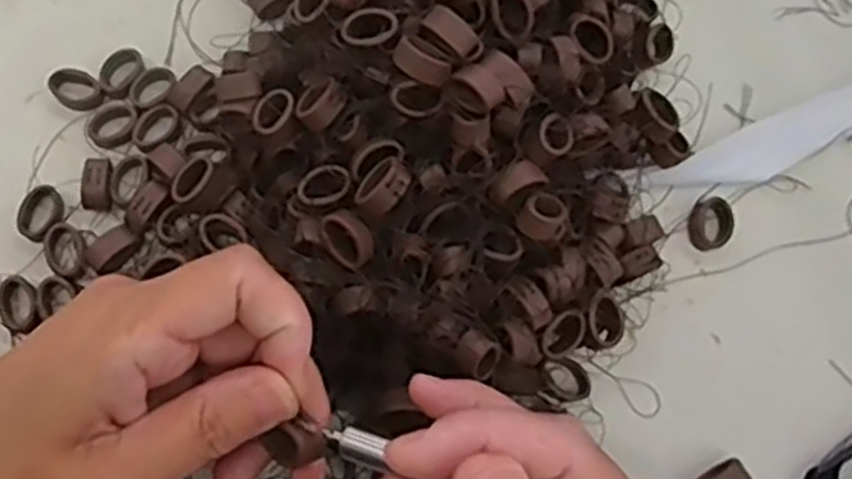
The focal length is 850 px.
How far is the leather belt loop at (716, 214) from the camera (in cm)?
34.3
